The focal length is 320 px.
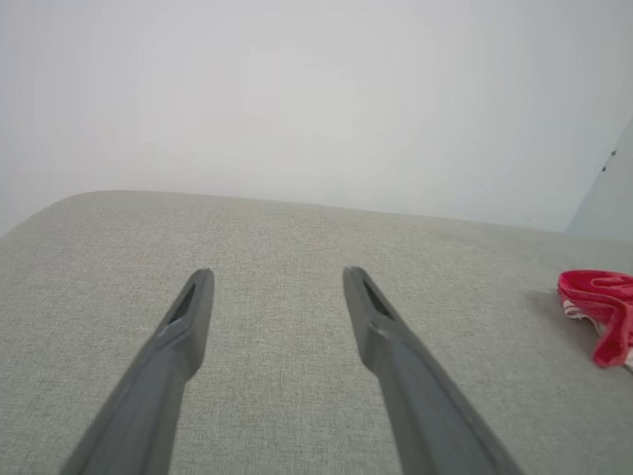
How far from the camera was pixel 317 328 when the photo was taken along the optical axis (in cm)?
27.8

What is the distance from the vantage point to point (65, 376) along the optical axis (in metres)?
0.208

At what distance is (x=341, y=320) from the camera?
0.289 metres

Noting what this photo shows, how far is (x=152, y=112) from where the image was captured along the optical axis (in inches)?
21.62

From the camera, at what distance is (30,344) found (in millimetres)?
224

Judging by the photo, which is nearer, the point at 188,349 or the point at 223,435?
the point at 188,349

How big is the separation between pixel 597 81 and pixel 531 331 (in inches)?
24.07

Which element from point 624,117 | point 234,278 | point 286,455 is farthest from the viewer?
point 624,117

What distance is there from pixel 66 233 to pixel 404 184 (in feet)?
1.967

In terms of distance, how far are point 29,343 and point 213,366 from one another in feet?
0.474

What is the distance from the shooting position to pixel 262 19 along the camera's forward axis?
0.499 m

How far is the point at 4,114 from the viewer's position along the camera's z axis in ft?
1.652

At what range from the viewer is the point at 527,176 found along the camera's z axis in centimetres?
73.4

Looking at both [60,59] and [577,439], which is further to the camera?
[60,59]

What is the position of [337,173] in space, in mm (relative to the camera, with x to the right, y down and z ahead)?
(42, -132, 665)

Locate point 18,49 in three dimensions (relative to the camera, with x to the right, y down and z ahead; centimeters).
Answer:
(-48.7, -31.0, 45.8)

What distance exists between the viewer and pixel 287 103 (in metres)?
0.580

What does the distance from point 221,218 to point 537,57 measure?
0.630 m

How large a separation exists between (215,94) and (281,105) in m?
0.119

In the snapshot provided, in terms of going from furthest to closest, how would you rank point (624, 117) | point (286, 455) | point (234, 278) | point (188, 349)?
point (624, 117) → point (234, 278) → point (286, 455) → point (188, 349)

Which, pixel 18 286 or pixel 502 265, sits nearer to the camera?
pixel 18 286

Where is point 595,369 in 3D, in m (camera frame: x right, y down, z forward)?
(0.232, 0.111, 0.292)

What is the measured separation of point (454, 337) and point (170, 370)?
0.911 ft
